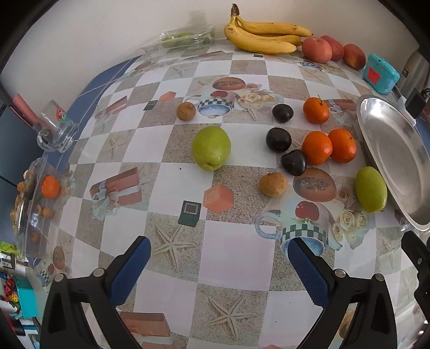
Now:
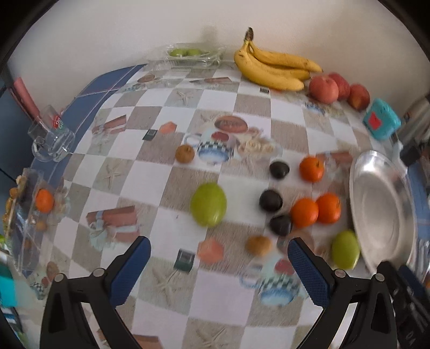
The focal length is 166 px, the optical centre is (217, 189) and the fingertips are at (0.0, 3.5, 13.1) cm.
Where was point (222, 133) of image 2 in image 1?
[221, 91]
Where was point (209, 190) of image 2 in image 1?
[210, 130]
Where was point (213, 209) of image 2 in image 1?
[215, 145]
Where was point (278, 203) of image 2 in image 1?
[286, 139]
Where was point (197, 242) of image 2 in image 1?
[203, 192]
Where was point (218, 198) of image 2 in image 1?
[219, 135]
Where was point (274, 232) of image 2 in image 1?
[287, 172]
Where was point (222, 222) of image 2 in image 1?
[229, 166]
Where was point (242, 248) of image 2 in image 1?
[254, 191]
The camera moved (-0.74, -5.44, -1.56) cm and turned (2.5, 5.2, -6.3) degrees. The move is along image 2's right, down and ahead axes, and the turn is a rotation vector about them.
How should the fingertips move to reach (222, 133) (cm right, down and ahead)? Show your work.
In image 1: (221, 91)
Lens distortion: too large to triangulate
Depth ≈ 24.6 cm
Right of the camera ≈ 0.8 cm
Down from the camera ≈ -8.6 cm
Offset = (right, down, depth) - fingertips = (0.8, -8.6, 24.6) - (0.0, 3.5, 13.1) = (0.8, -12.1, 11.5) cm
Between the fingers? no
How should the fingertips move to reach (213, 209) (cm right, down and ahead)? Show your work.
In image 1: (215, 145)
Lens distortion: small
With the camera's turn undone = (215, 145) rotated by (-2.5, -5.2, 6.3) degrees = (204, 152)
Shift in y = 152 - 209 = -57 px
Pixels from centre = 152 - 189 = -37 px
Depth = (focal length × move down - pixels from centre × move ahead) / shift = (166 × (-5.44) - (-37) × (-1.56)) / (-57) = (-903.04 - 57.72) / (-57) = -960.76 / (-57) = 16.9 cm
Right of the camera = (x - centre x) × depth / focal length = (213 - 217) × 16.9 / 166 = -0.4 cm
Down from the camera = (y - centre y) × depth / focal length = (209 - 189) × 16.9 / 166 = 2.0 cm
Offset = (right, down, depth) - fingertips = (-0.4, 2.0, 16.9) - (0.0, 3.5, 13.1) = (-0.4, -1.5, 3.8) cm
Between the fingers? no
